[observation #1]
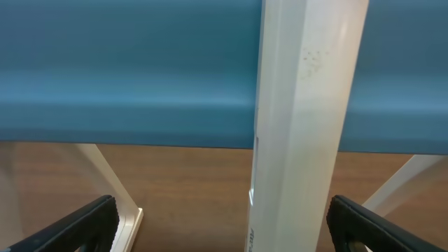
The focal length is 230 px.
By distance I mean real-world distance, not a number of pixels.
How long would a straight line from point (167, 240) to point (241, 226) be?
around 9.5 cm

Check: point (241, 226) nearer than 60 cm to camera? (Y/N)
Y

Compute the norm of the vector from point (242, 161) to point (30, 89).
around 33.7 cm

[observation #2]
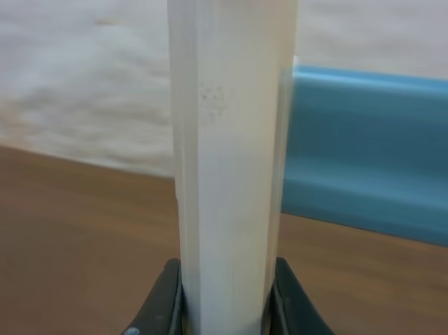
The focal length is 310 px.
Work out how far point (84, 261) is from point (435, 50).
around 49.8 cm

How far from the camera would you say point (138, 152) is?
around 51.8 cm

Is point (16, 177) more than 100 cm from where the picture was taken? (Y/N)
N

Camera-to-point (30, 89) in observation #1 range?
around 9.7 cm

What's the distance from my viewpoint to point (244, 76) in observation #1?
around 9.3 cm

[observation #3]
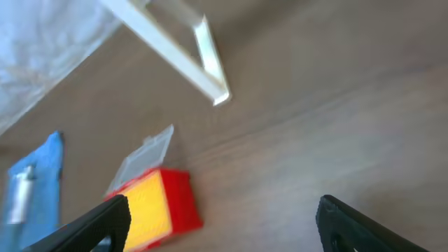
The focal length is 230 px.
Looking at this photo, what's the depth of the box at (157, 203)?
around 28.6 cm

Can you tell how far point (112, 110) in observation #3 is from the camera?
around 49.8 cm

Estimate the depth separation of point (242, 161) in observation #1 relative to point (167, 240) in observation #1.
around 12.1 cm

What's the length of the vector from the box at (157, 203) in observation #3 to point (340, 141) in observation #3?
around 22.6 cm

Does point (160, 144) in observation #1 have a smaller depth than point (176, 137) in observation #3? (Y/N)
Y

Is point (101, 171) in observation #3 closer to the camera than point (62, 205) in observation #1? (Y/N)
N

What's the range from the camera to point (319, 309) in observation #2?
around 34.0 cm

